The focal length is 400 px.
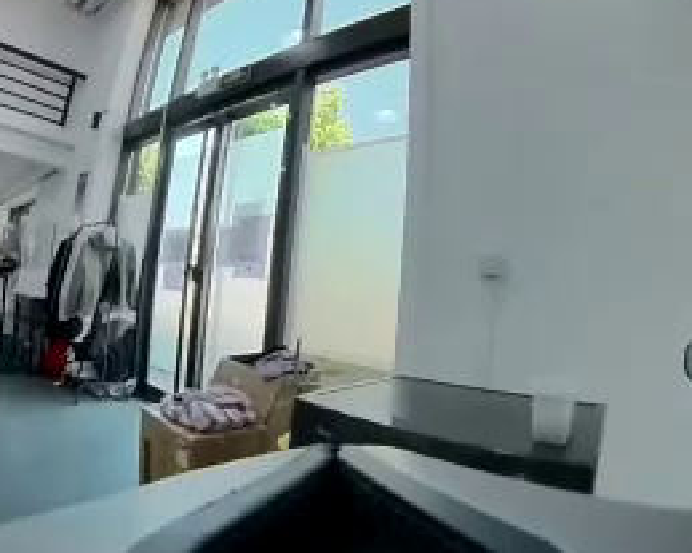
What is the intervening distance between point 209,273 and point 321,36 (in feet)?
6.324

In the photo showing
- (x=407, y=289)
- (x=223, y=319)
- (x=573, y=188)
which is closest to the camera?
(x=573, y=188)

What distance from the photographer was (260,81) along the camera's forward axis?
2803 mm

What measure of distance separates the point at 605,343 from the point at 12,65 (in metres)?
6.568

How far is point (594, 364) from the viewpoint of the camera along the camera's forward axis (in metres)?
1.301

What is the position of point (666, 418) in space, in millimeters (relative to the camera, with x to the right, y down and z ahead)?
(1087, 490, 1140)

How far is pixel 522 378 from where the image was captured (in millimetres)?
1440

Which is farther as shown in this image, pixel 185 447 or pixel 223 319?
pixel 223 319

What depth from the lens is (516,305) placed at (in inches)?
58.08

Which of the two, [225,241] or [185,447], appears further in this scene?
[225,241]

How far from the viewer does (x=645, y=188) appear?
4.045ft

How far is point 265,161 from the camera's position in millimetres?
2811

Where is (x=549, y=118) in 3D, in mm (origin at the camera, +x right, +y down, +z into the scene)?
(807, -617, 1440)

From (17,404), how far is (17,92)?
4.067 m

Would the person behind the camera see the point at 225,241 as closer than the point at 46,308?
Yes

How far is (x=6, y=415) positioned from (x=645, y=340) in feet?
12.308

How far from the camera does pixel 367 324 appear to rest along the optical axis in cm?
222.0

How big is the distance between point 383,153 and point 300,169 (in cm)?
61.3

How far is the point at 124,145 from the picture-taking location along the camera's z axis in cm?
421.8

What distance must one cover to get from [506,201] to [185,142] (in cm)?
303.5

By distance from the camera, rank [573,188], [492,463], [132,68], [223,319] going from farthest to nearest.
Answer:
[132,68] > [223,319] > [573,188] > [492,463]

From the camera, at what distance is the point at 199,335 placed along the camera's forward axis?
9.715ft

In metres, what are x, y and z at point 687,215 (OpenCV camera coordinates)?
(1.176, -0.199, 1.147)
